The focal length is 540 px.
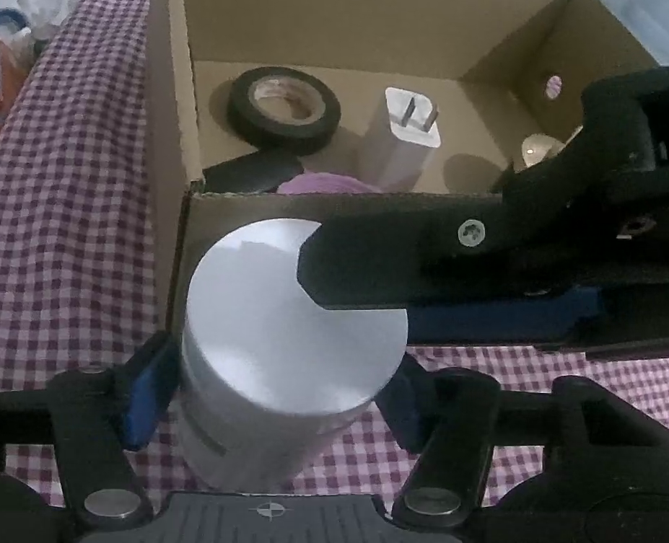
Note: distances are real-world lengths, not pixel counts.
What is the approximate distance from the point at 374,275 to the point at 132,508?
6.1cm

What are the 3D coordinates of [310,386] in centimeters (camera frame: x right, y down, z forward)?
(-0.5, 2.3, 11.0)

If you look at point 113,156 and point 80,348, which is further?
point 113,156

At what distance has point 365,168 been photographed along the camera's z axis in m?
0.28

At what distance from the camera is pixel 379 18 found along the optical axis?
326mm

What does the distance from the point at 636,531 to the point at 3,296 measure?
0.23 m

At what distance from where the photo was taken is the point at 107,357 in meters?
0.20

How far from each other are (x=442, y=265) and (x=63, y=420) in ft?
0.23

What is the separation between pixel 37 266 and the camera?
0.21m

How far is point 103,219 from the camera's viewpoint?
23.3cm

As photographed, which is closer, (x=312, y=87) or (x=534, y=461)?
(x=534, y=461)

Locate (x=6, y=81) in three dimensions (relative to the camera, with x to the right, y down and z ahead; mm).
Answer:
(-478, -274, 659)

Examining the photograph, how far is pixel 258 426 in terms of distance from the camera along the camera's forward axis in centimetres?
11.3

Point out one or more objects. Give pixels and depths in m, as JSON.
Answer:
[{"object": "white cylindrical canister", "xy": [279, 358], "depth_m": 0.111}]

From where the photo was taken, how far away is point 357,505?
6.7cm

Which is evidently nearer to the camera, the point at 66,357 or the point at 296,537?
the point at 296,537

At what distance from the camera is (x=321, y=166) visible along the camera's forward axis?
29.4 cm

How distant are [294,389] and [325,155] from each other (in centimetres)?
21.1
